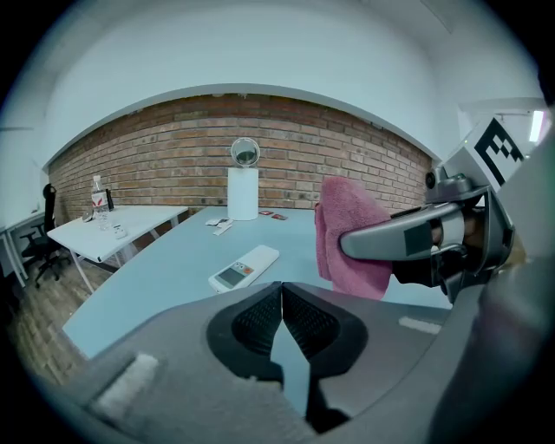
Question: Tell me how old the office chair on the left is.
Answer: The chair's age can't be told from the photo.

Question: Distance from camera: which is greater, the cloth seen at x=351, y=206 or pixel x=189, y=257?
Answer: Pixel x=189, y=257.

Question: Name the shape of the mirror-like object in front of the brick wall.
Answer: Round

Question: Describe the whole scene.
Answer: A light blue table stands in a room with a brick wall below a white upper wall, and a white device with buttons and a screen lies on it. On the right, a robotic gripper holds a pink cloth above the table. A white table and a dark office chair are off to the left.

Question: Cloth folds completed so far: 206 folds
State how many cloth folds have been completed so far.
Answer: 206 folds

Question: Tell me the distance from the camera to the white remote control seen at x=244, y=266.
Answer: 23.9 cm.

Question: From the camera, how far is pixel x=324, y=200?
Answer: 13.5 cm.

